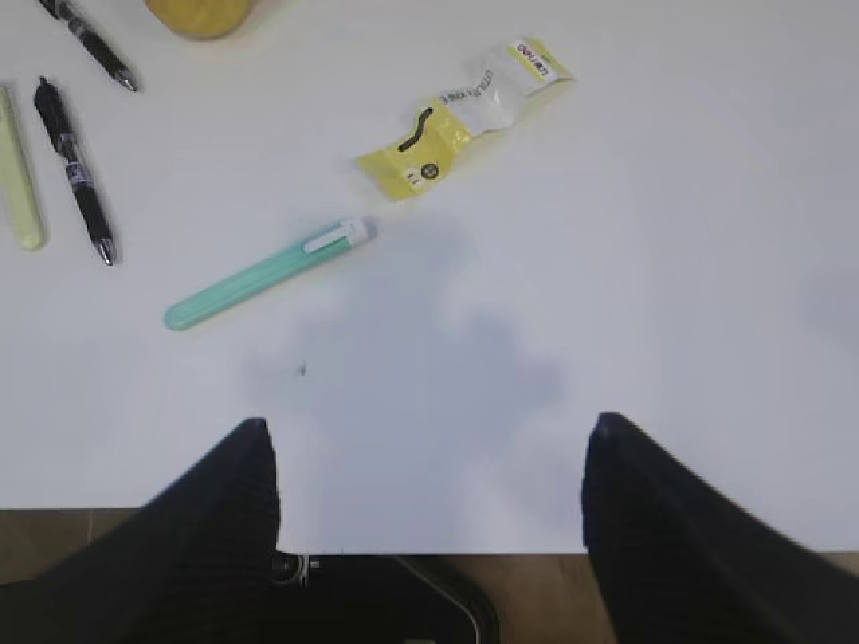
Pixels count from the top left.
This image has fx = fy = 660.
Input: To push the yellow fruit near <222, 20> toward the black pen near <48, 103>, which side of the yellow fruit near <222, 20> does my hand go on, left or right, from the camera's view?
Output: right
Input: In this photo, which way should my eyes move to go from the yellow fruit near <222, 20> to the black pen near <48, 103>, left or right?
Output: left
